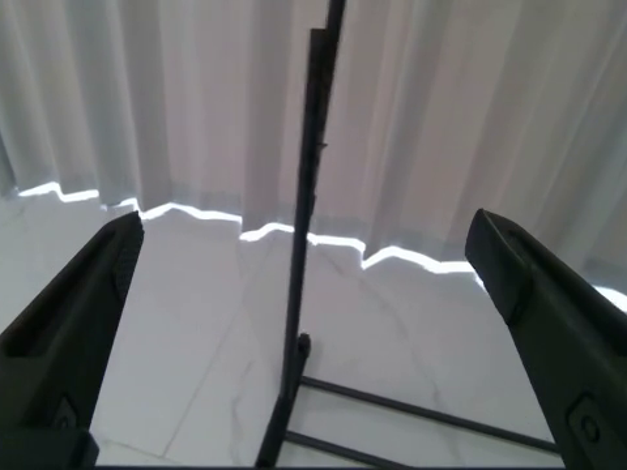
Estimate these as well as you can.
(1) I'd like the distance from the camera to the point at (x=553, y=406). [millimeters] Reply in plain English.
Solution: From the viewpoint of this photo, the point at (x=553, y=406) is 177 millimeters away.
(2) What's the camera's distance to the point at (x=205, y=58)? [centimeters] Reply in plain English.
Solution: In this image, the depth of the point at (x=205, y=58) is roughly 118.2 centimeters.
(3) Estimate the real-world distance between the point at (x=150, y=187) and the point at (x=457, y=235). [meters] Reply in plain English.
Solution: Taking depth into account, the point at (x=150, y=187) and the point at (x=457, y=235) are 0.990 meters apart.
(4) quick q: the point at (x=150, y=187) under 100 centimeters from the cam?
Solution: nope
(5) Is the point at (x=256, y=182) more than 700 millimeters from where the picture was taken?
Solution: yep
